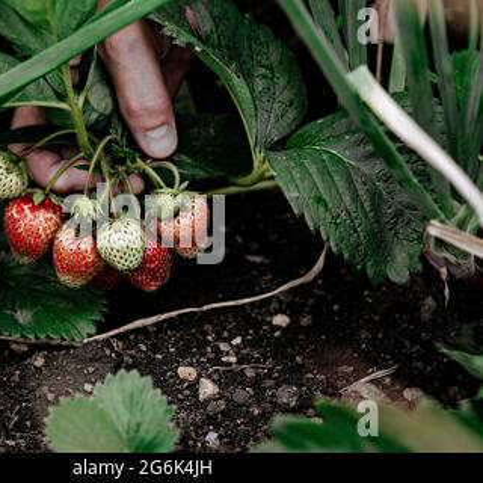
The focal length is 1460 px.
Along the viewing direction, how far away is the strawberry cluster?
27.0 inches.

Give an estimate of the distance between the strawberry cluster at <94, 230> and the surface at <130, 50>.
3.4 inches.

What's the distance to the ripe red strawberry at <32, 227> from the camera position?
27.3 inches.

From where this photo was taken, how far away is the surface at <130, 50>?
27.2 inches.

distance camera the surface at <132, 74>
27.2 inches.

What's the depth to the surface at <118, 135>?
27.8 inches.

